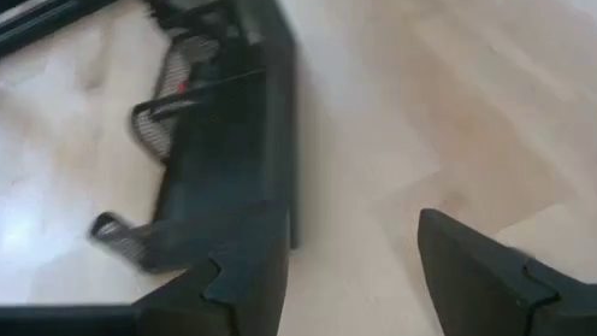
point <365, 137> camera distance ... 25.6cm
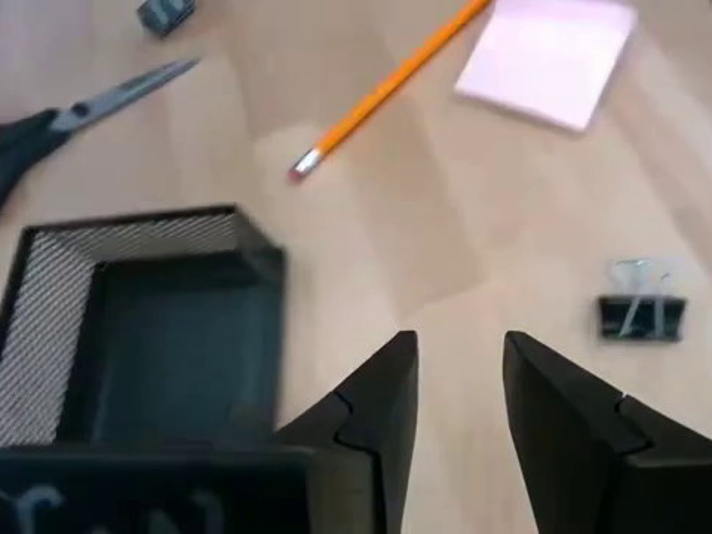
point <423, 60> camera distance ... 27.9cm
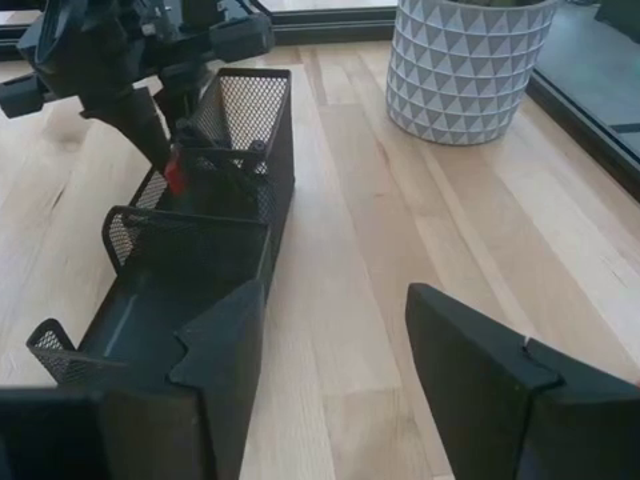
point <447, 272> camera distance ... 31.0cm
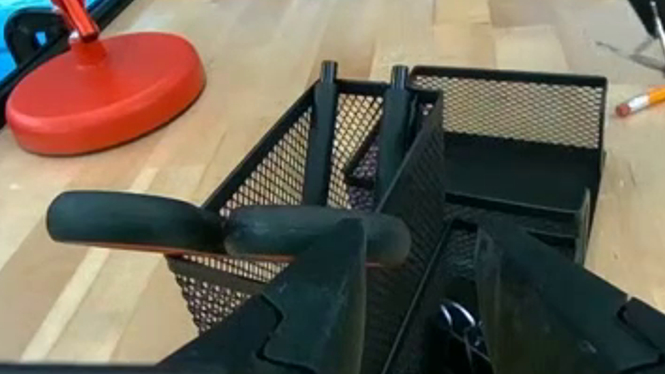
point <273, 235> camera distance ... 11.1cm
